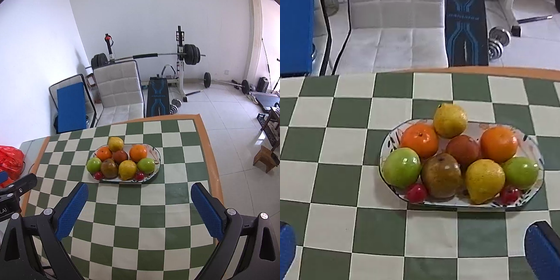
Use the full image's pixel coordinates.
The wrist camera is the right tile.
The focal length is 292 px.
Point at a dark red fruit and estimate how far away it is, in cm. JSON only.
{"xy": [464, 150], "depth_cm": 44.2}
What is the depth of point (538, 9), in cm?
206.8
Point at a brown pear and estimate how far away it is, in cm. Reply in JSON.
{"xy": [441, 176], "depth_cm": 41.0}
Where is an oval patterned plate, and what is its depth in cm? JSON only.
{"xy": [533, 147], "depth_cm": 48.1}
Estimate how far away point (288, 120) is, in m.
0.549
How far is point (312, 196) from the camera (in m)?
0.464
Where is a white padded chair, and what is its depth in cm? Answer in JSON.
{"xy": [395, 7], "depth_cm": 110.8}
